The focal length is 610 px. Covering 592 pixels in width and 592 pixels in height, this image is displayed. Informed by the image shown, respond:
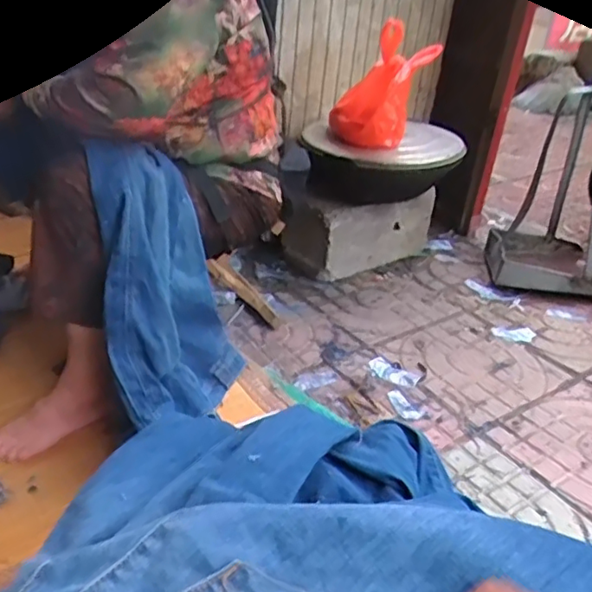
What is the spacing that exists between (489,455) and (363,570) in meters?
0.769

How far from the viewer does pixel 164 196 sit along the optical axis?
90.7 cm

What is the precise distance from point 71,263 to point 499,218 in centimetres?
140.8

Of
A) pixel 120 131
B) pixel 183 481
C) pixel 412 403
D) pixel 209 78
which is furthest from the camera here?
pixel 412 403

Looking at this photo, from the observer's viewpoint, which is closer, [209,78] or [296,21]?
[209,78]

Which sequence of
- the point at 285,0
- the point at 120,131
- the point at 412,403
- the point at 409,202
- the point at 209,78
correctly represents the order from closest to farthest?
the point at 120,131 → the point at 209,78 → the point at 412,403 → the point at 285,0 → the point at 409,202

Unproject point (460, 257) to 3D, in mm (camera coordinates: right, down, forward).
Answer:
(456, -107, 1685)

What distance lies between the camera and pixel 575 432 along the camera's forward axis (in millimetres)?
1090

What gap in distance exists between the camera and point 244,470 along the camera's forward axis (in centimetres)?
49.1

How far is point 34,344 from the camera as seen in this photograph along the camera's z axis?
1183mm

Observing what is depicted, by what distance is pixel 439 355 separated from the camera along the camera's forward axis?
1.265 metres

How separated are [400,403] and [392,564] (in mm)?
794

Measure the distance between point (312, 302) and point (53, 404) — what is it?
0.637m

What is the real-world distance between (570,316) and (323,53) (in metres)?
0.854

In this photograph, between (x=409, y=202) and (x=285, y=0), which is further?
(x=409, y=202)

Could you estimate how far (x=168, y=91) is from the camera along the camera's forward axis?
2.844 feet

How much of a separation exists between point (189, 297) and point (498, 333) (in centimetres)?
72.1

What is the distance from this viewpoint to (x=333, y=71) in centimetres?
149.7

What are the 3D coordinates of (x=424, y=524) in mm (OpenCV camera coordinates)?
(75, 133, 353)

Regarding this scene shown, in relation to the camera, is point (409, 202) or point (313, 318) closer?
point (313, 318)

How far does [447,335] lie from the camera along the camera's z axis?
132.2 cm

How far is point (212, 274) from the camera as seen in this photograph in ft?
4.103

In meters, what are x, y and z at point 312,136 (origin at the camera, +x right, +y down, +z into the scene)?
(0.039, -0.372, 1.413)
